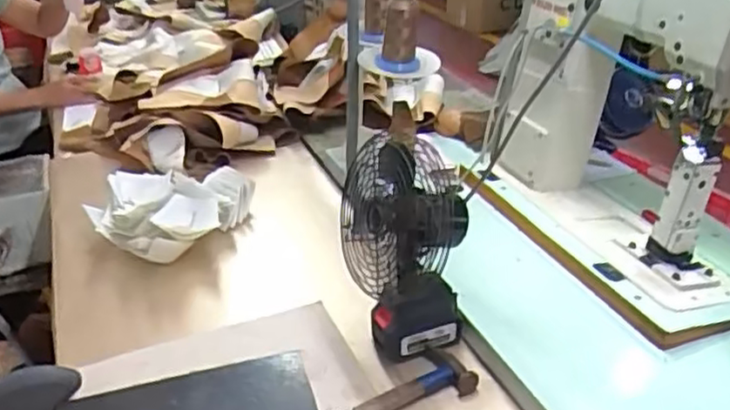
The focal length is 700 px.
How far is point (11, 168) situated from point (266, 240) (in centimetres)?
62.0

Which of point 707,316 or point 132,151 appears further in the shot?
point 132,151

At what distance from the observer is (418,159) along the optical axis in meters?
0.850

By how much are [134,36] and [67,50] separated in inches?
8.36

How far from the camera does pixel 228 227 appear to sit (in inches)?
46.89

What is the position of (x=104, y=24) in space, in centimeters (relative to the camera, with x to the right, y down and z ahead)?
(-81.0, -56.2, 218.7)

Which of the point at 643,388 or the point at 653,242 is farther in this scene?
the point at 653,242

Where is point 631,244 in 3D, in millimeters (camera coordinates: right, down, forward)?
(413, 61, 1081)

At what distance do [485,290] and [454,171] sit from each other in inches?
13.31

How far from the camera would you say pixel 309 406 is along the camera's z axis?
0.849m

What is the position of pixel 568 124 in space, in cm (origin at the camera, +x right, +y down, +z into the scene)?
(35.1, -13.8, 120.5)

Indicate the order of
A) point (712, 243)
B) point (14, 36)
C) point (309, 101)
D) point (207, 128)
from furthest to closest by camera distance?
1. point (14, 36)
2. point (309, 101)
3. point (207, 128)
4. point (712, 243)

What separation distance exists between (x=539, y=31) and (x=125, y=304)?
80.2cm

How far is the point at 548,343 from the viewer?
95.8 centimetres

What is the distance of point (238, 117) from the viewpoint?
1473mm

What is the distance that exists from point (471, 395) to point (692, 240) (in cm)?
41.3

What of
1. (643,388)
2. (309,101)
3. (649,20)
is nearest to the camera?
(643,388)

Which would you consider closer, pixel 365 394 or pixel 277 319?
pixel 365 394

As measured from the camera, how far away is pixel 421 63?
1.098 meters

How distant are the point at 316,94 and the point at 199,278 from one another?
24.00 inches

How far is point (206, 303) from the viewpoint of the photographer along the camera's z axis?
1.074 metres

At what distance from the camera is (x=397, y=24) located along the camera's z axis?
41.07 inches

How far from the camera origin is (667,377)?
881 millimetres
